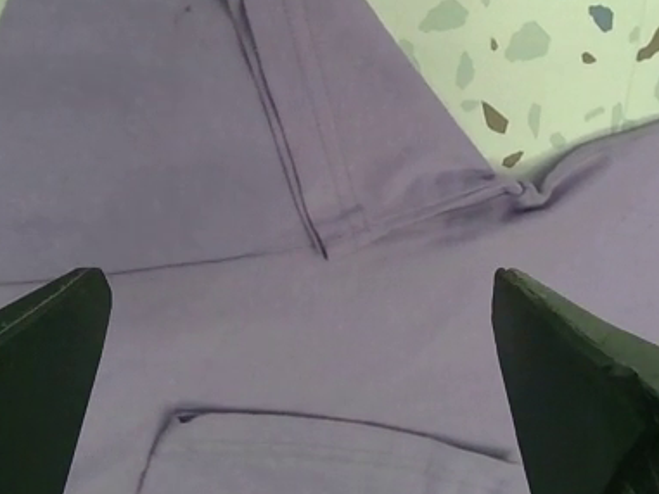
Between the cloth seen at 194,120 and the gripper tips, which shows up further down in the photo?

The gripper tips

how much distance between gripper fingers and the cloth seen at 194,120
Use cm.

About 10.2 cm

